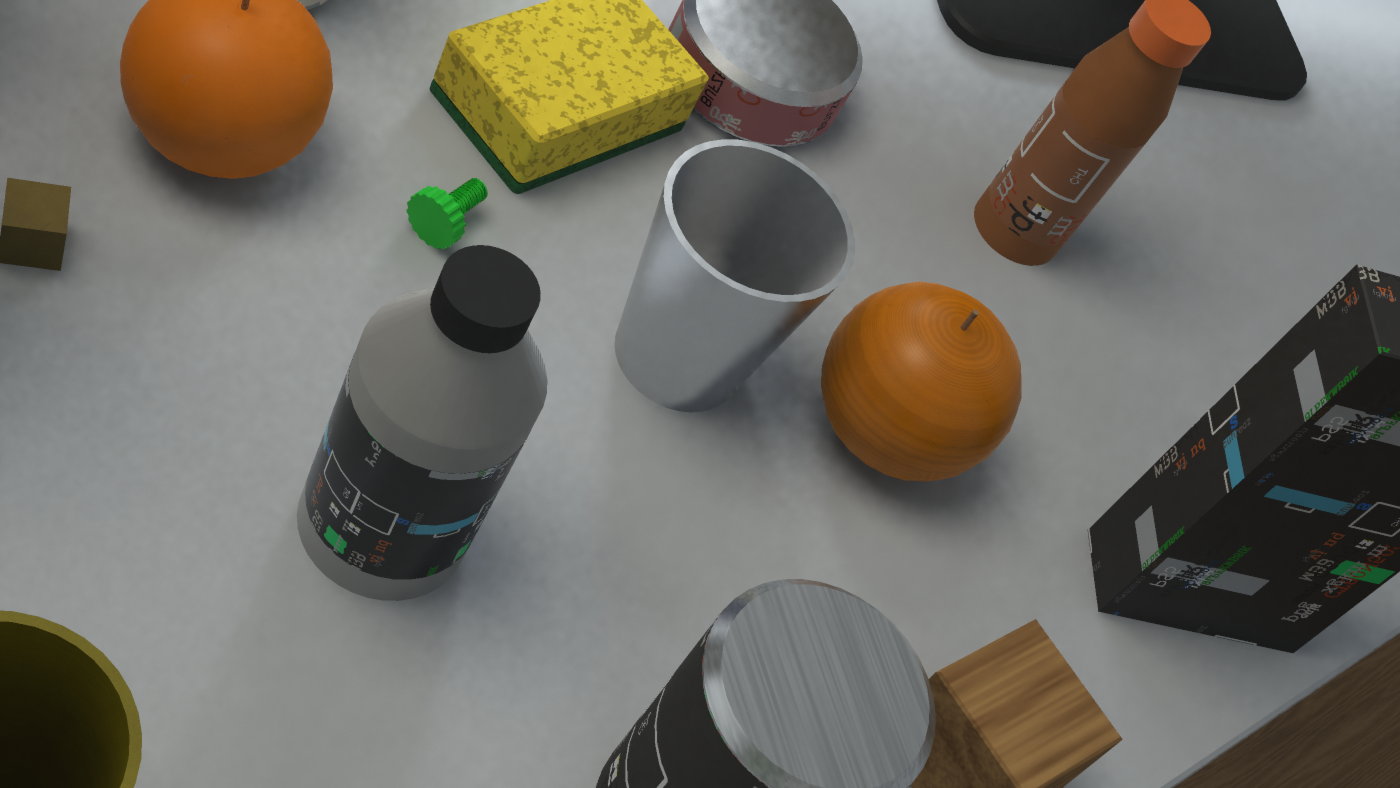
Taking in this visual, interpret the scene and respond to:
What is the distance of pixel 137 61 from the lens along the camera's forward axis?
2.205 feet

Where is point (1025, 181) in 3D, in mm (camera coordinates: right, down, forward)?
(141, -92, 824)

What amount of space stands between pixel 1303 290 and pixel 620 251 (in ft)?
1.167

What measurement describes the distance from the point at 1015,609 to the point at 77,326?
1.196 feet

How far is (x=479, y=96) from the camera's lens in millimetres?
757

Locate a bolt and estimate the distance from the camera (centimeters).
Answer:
[443, 212], 71.9 centimeters

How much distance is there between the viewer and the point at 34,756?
0.529 metres

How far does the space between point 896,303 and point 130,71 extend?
29.2 centimetres

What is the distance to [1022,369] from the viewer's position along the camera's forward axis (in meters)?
0.816

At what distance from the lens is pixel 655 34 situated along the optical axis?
799mm

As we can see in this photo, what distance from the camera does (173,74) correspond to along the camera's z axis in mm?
665

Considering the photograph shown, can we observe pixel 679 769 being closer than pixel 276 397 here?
Yes

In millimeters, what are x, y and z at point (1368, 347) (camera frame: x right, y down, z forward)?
(220, -15, 624)

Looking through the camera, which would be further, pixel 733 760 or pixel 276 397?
pixel 276 397

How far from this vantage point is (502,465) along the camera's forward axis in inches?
23.26

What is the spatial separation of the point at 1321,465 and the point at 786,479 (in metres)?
0.197

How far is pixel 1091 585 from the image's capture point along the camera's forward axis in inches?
29.91

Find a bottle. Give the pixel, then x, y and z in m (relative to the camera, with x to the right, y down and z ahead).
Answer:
[1090, 133], at (0.163, -0.109, 0.791)

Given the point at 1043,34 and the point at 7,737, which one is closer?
the point at 7,737
